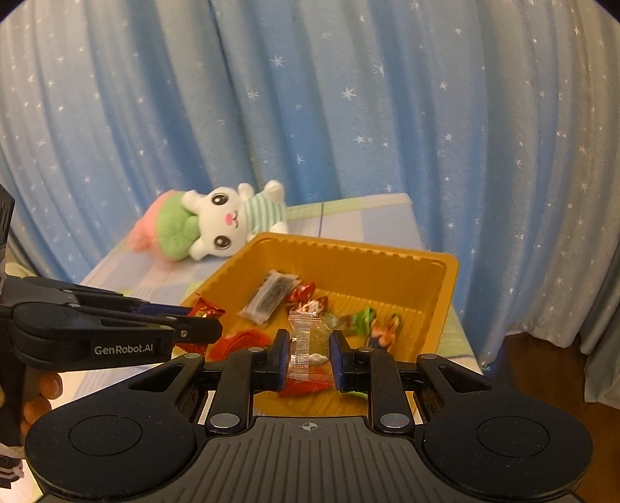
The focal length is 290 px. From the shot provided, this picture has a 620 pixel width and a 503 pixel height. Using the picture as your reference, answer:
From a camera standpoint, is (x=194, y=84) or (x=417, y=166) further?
(x=417, y=166)

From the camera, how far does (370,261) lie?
0.324 meters

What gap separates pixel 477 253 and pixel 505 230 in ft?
0.498

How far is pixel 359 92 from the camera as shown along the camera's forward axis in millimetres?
501

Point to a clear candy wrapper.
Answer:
(306, 341)

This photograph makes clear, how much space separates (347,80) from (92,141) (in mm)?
731

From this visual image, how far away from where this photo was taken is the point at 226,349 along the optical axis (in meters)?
0.301

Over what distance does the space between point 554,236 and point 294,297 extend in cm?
91.0

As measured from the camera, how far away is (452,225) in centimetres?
72.6

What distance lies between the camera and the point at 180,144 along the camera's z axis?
68.3 centimetres

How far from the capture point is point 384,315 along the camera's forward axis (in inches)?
12.65

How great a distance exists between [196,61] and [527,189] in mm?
776

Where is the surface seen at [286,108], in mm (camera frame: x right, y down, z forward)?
(-52, -372, 599)

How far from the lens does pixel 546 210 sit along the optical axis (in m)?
0.639

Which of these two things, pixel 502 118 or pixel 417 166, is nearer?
pixel 502 118

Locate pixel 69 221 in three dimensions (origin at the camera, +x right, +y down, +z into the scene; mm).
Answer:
(-893, -175, 800)

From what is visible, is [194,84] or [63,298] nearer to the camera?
[63,298]

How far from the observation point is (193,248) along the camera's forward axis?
505 millimetres
